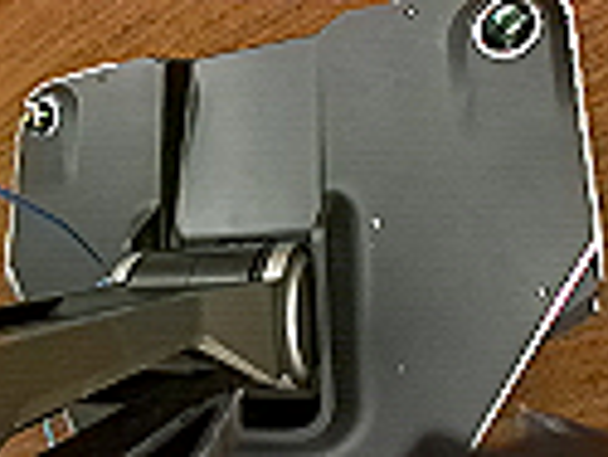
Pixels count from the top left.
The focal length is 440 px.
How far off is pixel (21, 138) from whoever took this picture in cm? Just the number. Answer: 57.2
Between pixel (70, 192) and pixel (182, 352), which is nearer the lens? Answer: pixel (182, 352)
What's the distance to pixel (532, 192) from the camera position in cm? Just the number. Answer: 35.8
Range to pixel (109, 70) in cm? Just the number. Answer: 54.3
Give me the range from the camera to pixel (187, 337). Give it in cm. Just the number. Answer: 24.1
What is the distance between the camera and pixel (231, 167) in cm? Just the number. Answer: 49.9
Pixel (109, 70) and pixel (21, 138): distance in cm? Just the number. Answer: 15.0
